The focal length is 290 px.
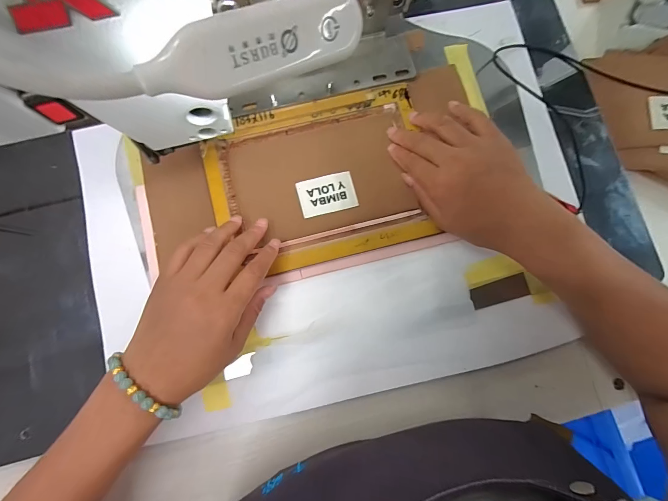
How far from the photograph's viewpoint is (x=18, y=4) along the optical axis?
105mm

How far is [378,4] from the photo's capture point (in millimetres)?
279

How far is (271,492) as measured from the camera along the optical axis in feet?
0.681

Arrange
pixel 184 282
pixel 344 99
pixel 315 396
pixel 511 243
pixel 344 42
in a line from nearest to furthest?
pixel 344 42 → pixel 184 282 → pixel 511 243 → pixel 315 396 → pixel 344 99

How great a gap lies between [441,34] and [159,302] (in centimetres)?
40.2

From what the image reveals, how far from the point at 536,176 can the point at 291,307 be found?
0.297m

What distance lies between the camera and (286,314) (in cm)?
28.6

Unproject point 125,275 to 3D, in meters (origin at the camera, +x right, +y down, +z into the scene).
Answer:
(-0.233, 0.028, 0.324)

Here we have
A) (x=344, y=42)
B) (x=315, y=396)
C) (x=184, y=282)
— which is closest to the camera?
(x=344, y=42)

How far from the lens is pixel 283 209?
30.2 centimetres

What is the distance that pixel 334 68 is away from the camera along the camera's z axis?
308mm

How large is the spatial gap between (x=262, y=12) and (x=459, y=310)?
28.0cm

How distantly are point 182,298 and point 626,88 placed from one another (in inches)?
19.96

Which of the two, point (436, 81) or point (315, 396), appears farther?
point (436, 81)

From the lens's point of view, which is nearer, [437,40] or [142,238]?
[142,238]

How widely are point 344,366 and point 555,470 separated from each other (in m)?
0.167

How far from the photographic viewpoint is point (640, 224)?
0.308m

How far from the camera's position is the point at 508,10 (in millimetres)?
337

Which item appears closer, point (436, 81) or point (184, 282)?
point (184, 282)

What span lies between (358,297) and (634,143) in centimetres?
35.2

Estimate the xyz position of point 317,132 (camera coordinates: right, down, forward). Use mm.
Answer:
(-17, -128, 312)

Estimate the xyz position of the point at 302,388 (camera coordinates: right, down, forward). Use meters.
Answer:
(-0.030, 0.132, 0.277)

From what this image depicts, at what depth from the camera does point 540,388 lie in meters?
0.299
